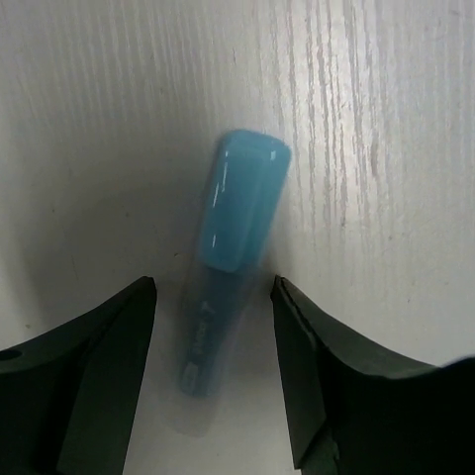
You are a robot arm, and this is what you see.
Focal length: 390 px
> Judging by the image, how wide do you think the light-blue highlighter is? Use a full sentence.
The true width of the light-blue highlighter is 0.023 metres.
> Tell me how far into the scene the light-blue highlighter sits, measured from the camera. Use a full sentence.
The light-blue highlighter appears at a camera distance of 0.132 metres.
